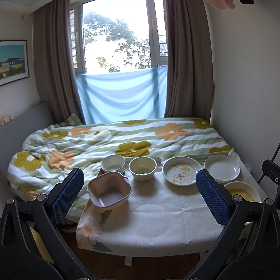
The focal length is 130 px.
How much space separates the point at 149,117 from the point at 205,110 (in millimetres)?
710

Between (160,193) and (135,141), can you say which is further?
(135,141)

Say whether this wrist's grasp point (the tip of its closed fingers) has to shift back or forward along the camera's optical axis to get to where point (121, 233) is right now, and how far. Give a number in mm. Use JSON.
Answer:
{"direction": "forward", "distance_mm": 208}

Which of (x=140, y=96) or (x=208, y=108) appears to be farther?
(x=140, y=96)

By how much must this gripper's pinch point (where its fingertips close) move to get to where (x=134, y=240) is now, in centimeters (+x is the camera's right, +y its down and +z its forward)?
(-1.8, 28.0, 18.6)

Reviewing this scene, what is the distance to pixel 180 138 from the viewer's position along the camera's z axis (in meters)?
1.101

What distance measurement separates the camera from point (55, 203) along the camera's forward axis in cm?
6.6

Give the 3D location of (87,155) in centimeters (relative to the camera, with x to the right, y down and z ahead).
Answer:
(-41.7, 12.6, 99.7)

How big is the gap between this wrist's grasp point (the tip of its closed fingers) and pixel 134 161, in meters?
0.440

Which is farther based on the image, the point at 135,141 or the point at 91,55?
the point at 91,55

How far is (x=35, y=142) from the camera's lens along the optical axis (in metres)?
0.942

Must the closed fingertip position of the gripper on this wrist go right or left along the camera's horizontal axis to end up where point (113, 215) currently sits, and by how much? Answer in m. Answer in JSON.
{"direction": "left", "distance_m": 0.091}

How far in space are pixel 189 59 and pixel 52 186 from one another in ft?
5.455

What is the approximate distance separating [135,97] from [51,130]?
107.6cm

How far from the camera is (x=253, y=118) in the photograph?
0.692 m

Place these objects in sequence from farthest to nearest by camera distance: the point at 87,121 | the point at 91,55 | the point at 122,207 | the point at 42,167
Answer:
1. the point at 87,121
2. the point at 91,55
3. the point at 42,167
4. the point at 122,207

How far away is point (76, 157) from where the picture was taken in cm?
97.9

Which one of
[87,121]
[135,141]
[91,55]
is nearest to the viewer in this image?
[135,141]

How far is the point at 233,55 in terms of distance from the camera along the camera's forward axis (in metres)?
0.729

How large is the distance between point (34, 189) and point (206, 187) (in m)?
0.954

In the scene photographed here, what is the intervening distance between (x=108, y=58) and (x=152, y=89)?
0.653 metres

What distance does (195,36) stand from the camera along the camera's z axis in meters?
0.987

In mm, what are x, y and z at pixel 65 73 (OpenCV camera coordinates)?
(-864, -751, 1220)

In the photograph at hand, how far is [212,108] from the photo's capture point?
1.325 meters

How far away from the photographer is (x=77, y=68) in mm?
1327

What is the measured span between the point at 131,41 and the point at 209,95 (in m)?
1.095

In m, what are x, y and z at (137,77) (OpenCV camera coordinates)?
(-0.035, -0.727, 1.437)
